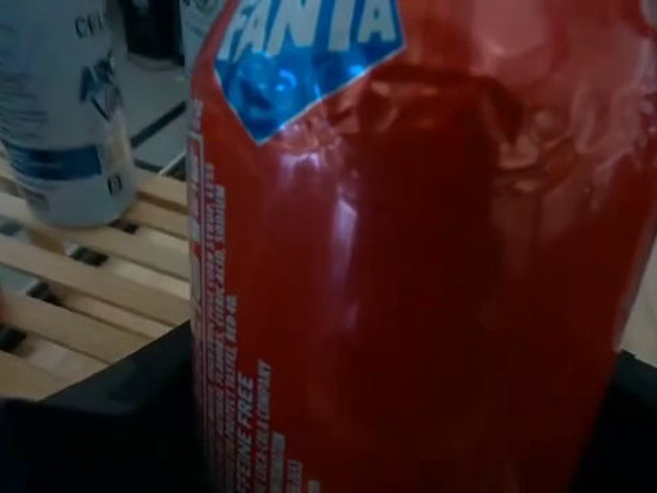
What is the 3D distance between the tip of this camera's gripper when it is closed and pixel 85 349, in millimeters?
141

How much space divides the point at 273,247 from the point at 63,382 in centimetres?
16.4

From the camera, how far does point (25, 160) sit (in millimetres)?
206

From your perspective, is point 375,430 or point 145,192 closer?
point 375,430

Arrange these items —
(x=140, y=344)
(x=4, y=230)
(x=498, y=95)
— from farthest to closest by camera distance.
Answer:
(x=4, y=230), (x=140, y=344), (x=498, y=95)

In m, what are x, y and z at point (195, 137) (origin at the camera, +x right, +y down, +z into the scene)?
(-0.019, -0.015, 0.062)

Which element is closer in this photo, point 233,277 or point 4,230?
point 233,277

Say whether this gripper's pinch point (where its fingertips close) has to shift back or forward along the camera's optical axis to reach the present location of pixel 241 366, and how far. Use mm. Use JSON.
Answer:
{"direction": "back", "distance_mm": 48}

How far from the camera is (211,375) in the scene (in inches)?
2.62

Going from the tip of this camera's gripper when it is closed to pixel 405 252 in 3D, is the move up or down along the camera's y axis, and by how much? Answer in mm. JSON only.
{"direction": "up", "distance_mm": 19}

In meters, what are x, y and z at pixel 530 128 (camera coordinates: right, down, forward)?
(0.022, -0.013, 0.048)

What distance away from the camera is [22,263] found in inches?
8.53

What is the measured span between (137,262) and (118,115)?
0.073 metres

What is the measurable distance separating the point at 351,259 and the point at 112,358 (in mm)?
170

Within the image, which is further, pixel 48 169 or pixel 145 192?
pixel 145 192

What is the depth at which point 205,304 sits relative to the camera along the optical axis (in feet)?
0.214

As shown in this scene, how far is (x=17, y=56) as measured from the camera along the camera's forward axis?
0.573 ft

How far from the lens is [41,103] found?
188 millimetres

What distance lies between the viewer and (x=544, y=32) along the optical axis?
48mm

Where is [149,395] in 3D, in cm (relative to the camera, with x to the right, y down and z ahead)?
(-2.5, 2.1, 6.1)

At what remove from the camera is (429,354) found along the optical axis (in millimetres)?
54

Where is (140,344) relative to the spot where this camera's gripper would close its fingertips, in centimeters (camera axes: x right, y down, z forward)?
(-9.4, 2.2, 8.4)

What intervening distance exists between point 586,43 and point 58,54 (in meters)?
0.197

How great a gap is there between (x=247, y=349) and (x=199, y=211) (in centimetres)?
2.1

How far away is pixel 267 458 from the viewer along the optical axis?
62mm

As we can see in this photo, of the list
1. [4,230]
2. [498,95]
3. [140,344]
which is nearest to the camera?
[498,95]

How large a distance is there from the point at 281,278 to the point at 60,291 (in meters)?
0.203
